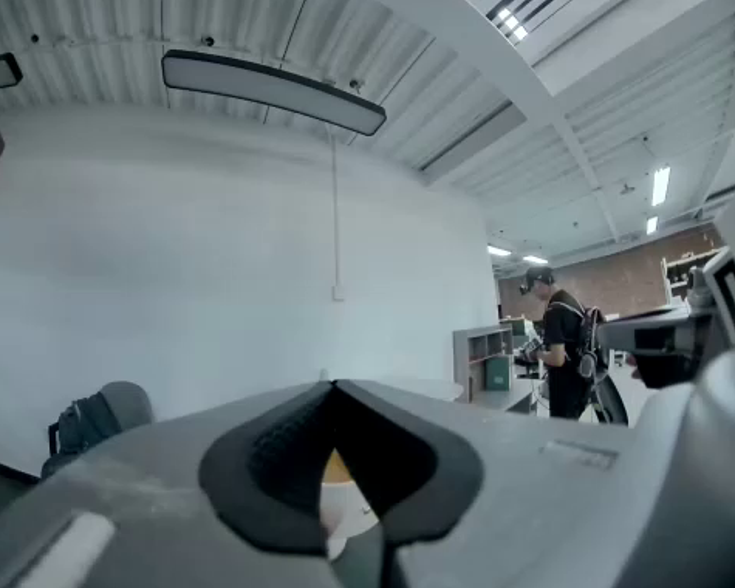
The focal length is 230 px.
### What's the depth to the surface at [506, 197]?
2.55 m

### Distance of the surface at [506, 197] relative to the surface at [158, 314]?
3.43 m

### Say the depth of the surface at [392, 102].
1.25 m

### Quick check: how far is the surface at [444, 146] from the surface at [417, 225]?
0.71 m

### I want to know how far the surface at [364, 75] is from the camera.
1.02 m

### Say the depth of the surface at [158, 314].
0.88 m

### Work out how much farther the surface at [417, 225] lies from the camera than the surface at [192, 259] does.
0.90 m

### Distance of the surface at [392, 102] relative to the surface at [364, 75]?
0.29 m

